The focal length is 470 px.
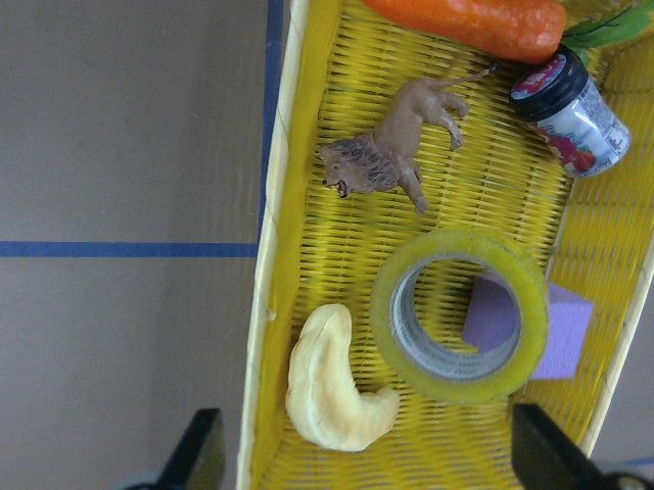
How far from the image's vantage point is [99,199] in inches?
10.75

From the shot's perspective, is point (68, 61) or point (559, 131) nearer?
point (68, 61)

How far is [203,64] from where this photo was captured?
0.268 meters

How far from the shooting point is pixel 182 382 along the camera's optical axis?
1.044 feet

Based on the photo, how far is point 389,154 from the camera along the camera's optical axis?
0.275 meters

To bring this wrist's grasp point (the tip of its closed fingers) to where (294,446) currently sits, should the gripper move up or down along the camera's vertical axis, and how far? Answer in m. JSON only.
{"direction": "down", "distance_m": 0.083}

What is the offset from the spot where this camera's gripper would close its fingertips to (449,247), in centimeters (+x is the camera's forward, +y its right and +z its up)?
(10.7, 5.6, 5.7)

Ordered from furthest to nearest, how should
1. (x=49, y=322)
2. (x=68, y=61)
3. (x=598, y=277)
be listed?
(x=598, y=277), (x=49, y=322), (x=68, y=61)

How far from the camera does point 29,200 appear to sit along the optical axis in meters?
0.263

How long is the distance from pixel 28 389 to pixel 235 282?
0.142 m

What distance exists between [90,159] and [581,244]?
333 millimetres

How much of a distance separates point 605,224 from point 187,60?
0.295m

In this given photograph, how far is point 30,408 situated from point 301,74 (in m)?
0.263

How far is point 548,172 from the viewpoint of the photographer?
346 mm

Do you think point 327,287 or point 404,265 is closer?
point 404,265

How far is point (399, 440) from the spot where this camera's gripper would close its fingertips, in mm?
221

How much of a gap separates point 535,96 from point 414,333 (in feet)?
0.542

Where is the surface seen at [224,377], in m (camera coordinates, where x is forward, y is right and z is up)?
(0.326, -0.071, -0.090)

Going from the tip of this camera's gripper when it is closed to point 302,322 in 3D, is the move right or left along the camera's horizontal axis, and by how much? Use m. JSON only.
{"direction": "left", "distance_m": 0.029}

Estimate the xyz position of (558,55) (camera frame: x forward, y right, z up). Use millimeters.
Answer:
(283, 138, 115)

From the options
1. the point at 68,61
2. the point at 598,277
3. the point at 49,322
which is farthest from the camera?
the point at 598,277

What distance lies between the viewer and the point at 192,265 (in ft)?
0.979

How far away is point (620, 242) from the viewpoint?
322mm

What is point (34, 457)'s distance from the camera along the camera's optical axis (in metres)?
0.305

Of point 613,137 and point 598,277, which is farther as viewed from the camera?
point 598,277

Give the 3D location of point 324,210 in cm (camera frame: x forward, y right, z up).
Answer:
(30.2, -0.2, 2.3)

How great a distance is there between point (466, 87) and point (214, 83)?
16.0 centimetres
